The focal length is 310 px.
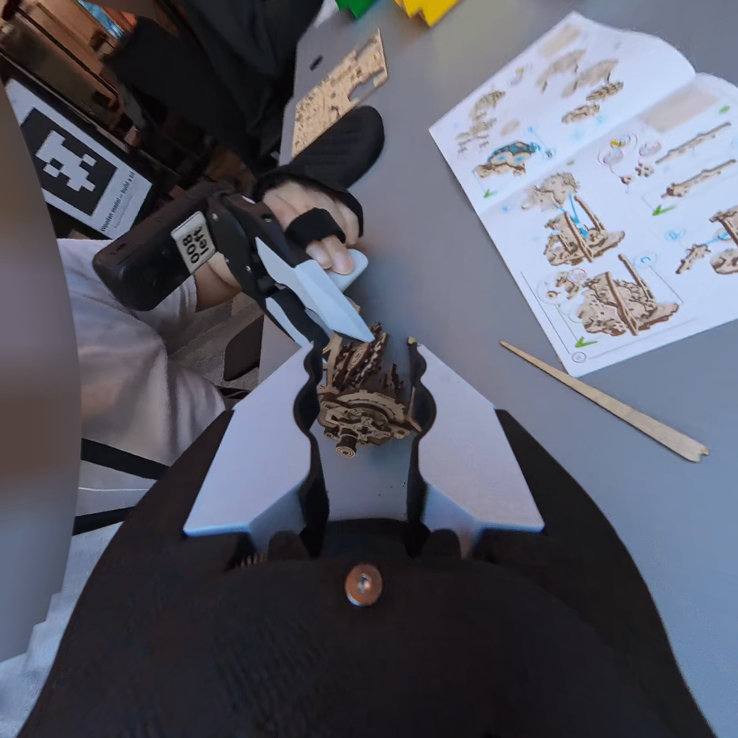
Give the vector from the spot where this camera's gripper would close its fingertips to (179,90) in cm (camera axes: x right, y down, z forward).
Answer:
(-60.5, -87.8, 83.7)

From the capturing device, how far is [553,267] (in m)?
0.200

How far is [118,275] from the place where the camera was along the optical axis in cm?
19.0

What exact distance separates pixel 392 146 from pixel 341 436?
34.6cm

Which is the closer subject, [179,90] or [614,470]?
[614,470]

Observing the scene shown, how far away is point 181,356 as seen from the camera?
6.906 feet

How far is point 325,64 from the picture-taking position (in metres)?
0.601

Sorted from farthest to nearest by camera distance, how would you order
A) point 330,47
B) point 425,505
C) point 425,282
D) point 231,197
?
point 330,47, point 425,282, point 231,197, point 425,505

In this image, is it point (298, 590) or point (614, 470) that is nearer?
point (298, 590)

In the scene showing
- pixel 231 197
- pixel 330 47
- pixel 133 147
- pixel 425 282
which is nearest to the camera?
pixel 231 197

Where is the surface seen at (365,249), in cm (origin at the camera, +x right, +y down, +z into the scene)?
(-0.4, -12.2, 31.8)

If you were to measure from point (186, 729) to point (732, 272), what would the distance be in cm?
24.5

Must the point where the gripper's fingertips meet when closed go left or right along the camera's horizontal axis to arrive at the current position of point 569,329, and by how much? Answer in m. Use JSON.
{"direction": "right", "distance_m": 0.119}

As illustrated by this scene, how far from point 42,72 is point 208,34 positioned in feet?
18.140

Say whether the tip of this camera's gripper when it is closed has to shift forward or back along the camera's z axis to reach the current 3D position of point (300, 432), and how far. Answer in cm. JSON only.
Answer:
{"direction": "back", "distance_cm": 6.8}

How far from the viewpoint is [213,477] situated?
7.2cm

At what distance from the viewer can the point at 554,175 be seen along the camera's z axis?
0.726ft

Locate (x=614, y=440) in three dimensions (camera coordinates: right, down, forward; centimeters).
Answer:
(12.2, 3.5, 15.3)

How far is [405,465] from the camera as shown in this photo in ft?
0.694

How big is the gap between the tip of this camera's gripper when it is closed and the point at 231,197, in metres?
0.145

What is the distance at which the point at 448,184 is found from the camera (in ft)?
0.929

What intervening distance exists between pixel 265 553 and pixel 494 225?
0.255 metres

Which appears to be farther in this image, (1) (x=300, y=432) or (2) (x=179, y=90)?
(2) (x=179, y=90)

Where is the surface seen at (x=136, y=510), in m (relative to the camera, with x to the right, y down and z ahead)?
(-0.049, 0.030, 0.065)

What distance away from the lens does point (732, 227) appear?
0.511 ft

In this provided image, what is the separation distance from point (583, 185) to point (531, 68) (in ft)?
0.519

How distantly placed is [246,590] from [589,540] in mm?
63
